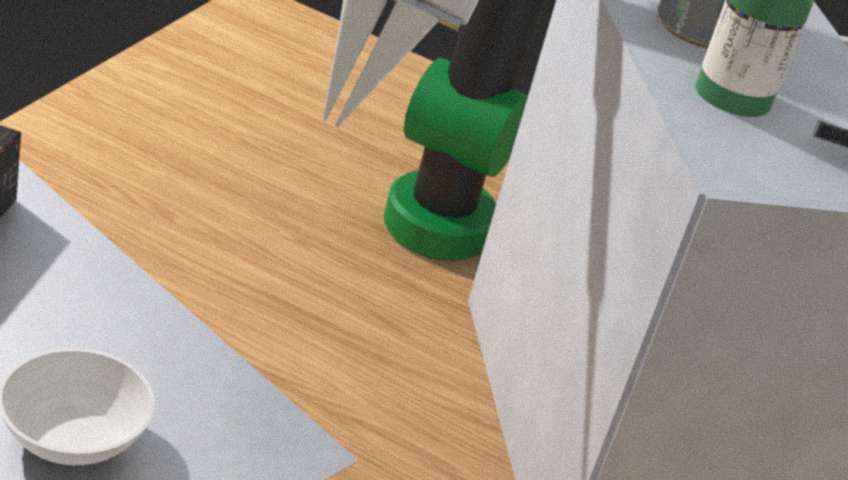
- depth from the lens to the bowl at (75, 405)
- 109.3 cm
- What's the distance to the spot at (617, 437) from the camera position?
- 95.8 cm
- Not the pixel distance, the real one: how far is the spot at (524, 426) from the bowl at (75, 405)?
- 33.4 cm
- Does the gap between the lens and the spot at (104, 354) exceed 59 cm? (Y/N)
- Y
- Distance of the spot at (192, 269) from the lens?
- 126.0 cm
